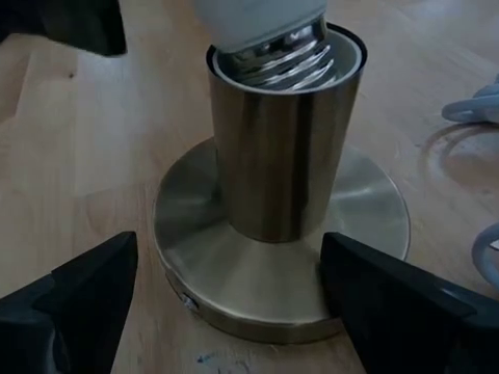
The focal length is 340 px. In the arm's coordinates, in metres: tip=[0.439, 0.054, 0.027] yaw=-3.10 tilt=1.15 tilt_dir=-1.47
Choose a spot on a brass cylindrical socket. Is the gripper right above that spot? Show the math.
Brass cylindrical socket: at (283, 147)
Going straight down, the gripper lands at: (237, 277)
Gap right in the image ≈ 0.018 m
Gap up in the image ≈ 0.013 m
Image right, in the arm's axes = (cos(yaw), sin(yaw)) = (cos(-3.10), sin(-3.10)) = (-0.999, -0.042)
Image up, in the arm's axes = (-sin(yaw), cos(yaw)) = (0.042, -0.999)
Move = gap right * image right + gap up * image up = 0.018 * (-0.999, -0.042) + 0.013 * (0.042, -0.999) = (-0.017, -0.014) m
Target = tip + move = (0.439, 0.054) + (-0.017, -0.014) = (0.422, 0.040) m
Length of the move = sqrt((-0.017)^2 + (-0.014)^2) = 0.022 m
Lined up (within 0.02 m)? 0.022 >= 0.02, so no
